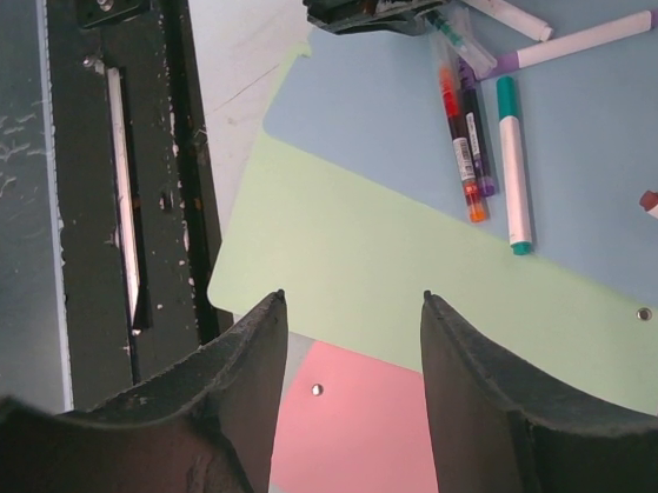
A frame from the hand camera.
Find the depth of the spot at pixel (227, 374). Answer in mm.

89 millimeters.

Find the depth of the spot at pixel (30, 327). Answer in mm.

438 millimeters.

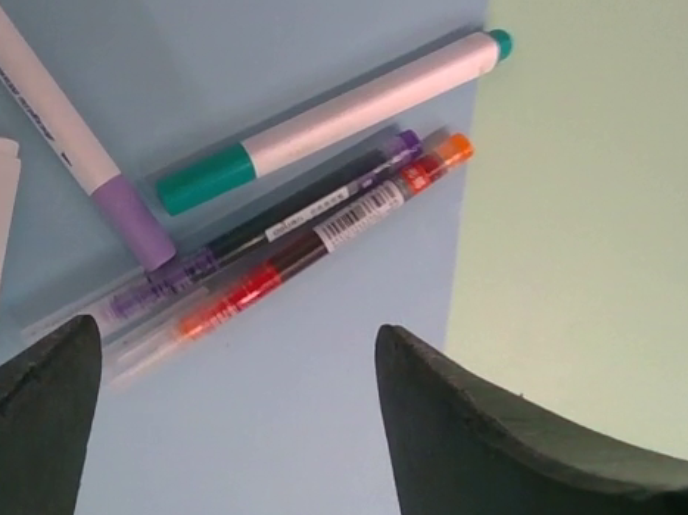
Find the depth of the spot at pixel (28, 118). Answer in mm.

183 millimeters.

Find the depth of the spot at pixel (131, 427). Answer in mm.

202 millimeters.

